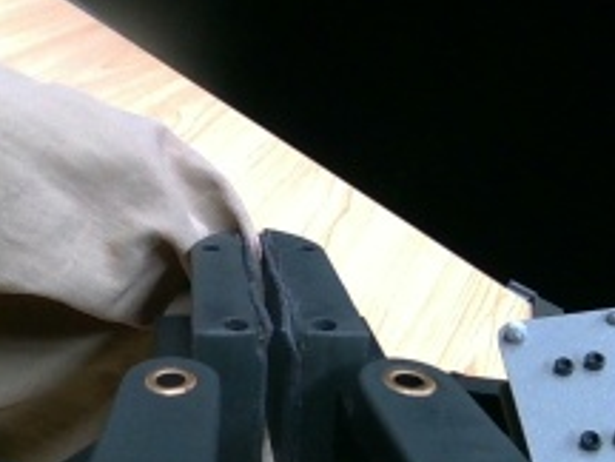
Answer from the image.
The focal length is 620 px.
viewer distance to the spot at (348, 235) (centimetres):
39
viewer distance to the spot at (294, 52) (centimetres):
74
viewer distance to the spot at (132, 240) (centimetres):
12
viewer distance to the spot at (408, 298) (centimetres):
37
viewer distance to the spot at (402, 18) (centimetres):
66
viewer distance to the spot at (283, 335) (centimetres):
9
